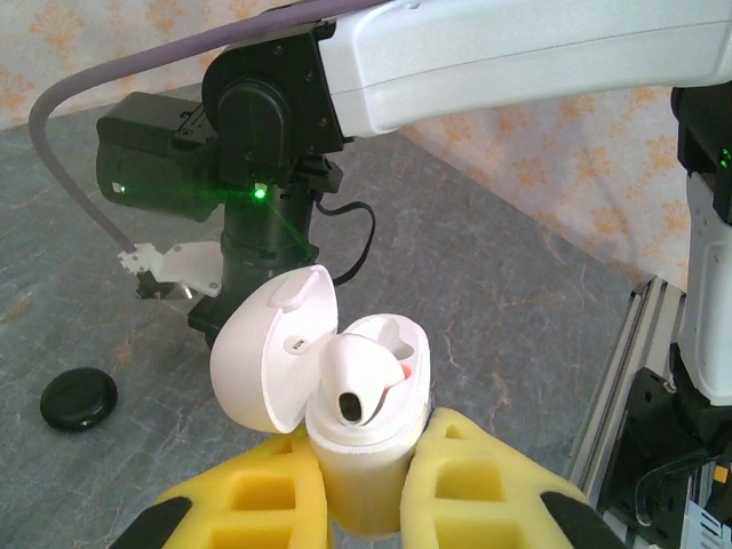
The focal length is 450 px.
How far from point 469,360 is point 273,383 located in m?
0.428

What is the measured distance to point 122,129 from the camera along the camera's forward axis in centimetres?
24.8

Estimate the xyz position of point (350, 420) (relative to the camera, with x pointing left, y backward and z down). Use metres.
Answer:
(0.002, -0.071, 0.023)

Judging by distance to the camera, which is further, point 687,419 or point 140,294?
point 687,419

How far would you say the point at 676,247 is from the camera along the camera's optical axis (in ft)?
2.119

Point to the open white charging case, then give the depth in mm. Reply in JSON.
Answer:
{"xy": [368, 466], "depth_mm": 72}

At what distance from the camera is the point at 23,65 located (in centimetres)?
51.4

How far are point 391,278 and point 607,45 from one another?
361mm

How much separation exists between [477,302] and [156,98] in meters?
0.401

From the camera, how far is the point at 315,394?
0.082 meters

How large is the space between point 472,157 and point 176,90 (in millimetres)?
484

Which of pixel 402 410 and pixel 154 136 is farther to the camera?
pixel 154 136

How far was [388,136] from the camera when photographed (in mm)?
745

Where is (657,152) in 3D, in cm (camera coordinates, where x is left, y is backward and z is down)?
(-40.3, -60.6, -16.7)

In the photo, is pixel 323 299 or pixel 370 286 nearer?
pixel 323 299

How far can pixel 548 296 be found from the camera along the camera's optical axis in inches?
22.85

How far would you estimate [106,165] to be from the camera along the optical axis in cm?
26.0

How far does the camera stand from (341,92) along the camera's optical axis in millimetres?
207
